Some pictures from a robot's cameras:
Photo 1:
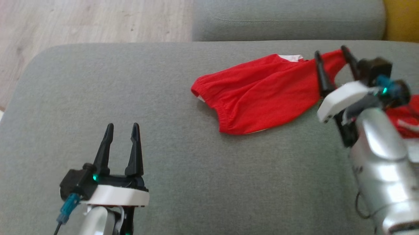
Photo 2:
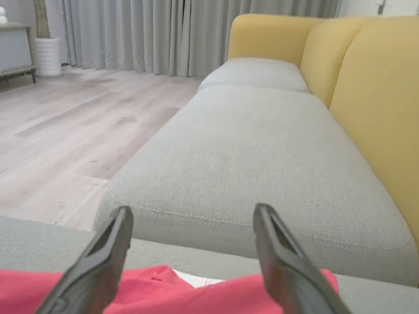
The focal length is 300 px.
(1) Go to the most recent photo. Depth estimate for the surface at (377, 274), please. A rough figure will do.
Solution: about 46 centimeters
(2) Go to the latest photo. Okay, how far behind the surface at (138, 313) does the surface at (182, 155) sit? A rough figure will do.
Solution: about 45 centimeters
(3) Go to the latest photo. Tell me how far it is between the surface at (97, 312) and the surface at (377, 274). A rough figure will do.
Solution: about 50 centimeters
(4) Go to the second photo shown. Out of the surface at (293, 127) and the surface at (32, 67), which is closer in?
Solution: the surface at (293, 127)
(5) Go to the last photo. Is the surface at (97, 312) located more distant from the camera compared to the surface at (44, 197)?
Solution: no
